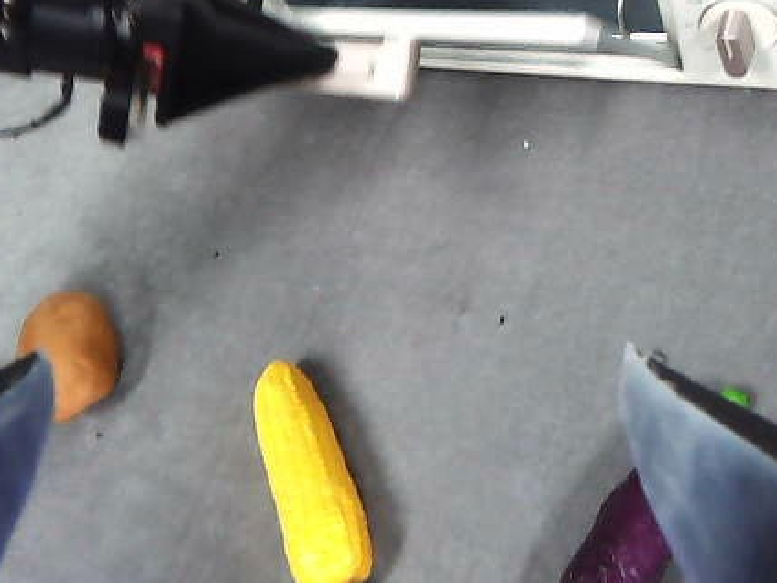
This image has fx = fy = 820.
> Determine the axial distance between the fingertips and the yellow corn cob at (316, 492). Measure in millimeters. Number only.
228
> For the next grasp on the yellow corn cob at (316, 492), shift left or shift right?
left
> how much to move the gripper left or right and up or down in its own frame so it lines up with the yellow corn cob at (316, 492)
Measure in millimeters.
left: 16, down: 214
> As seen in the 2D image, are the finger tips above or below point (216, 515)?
above
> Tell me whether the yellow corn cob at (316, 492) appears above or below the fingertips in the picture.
below
